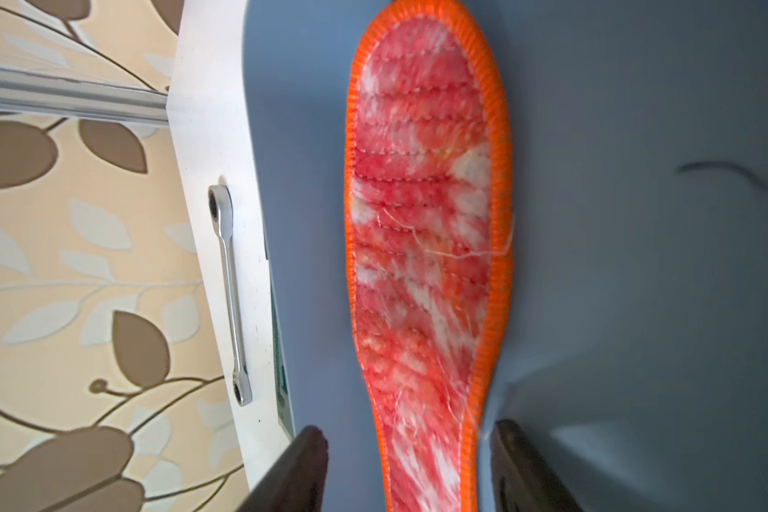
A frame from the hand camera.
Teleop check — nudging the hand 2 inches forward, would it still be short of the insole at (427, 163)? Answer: no
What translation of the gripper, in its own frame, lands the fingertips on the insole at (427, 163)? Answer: 0.3 inches right, then 2.9 inches up, then 1.2 inches forward
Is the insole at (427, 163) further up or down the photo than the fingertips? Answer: up
